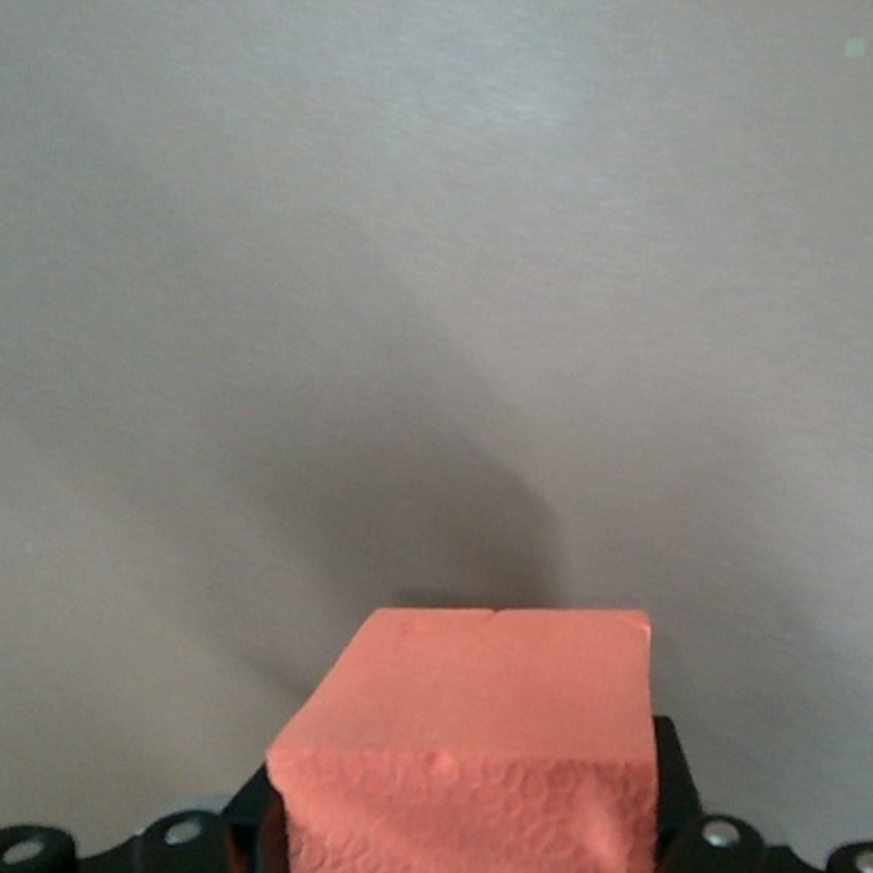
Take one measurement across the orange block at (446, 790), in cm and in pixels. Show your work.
True size ≈ 5.7 cm
Opposite edges: (279, 790), (655, 790)
Size in the image = 655 − 279 = 376 px
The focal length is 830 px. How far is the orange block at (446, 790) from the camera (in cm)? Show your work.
Distance from the camera = focal length × true size ÷ size in the image = 830 × 5.7 ÷ 376 = 12.6 cm
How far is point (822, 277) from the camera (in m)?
0.197
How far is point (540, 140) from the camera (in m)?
0.194
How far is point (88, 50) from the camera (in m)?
0.194
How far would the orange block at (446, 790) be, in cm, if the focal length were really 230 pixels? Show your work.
Distance from the camera = focal length × true size ÷ size in the image = 230 × 5.7 ÷ 376 = 3.5 cm
